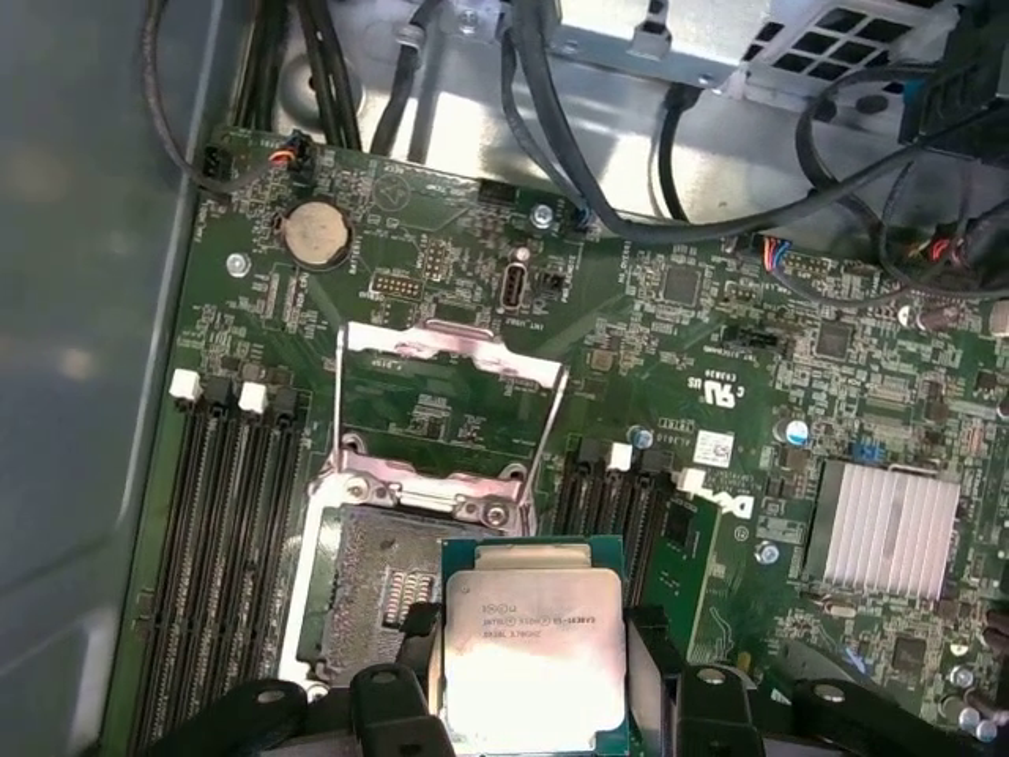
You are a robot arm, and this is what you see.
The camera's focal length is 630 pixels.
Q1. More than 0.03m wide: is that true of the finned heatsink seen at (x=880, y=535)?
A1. yes

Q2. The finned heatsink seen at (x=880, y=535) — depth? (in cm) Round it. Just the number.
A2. 21

